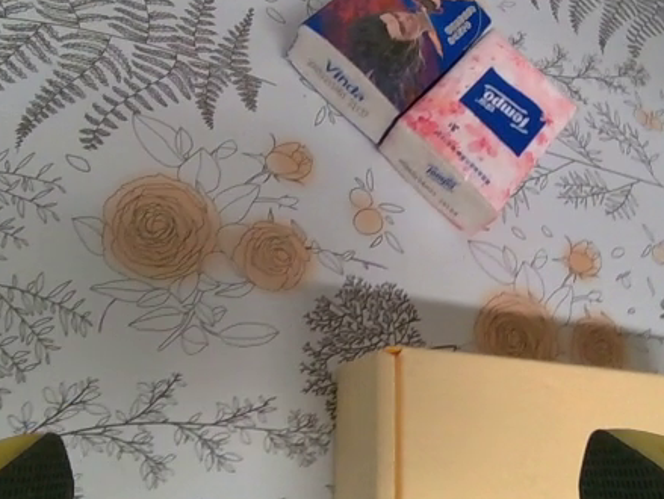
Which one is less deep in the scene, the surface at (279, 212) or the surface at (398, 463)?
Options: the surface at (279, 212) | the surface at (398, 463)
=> the surface at (398, 463)
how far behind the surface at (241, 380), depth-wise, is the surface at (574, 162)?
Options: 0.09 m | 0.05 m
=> 0.09 m
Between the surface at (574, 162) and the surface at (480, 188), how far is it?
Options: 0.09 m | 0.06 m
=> 0.09 m
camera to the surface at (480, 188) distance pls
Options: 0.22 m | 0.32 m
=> 0.22 m
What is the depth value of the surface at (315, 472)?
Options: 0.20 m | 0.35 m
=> 0.20 m
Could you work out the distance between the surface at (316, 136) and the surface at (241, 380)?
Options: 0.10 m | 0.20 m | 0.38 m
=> 0.10 m
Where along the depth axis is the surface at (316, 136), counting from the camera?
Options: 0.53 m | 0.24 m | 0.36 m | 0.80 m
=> 0.24 m
